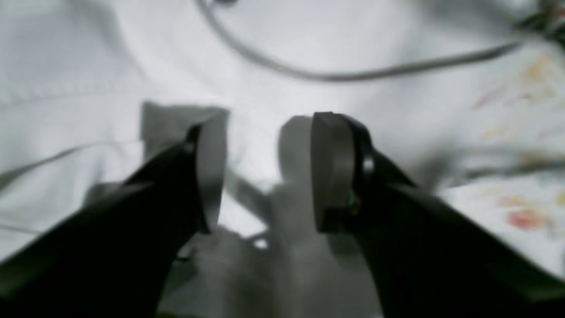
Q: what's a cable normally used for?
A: A cable normally carries power or data between devices.
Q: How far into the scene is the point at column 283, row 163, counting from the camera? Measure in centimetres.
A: 16.4
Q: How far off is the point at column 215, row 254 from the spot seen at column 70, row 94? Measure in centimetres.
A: 12.8
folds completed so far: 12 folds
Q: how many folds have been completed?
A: 12 folds have been completed so far.
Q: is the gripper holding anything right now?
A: No, there's nothing between the two black fingers; they're open above the white cloth.
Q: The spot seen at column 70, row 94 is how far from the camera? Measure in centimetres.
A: 16.1
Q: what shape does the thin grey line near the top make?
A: It makes a smooth curve that dips down and then rises to the right.
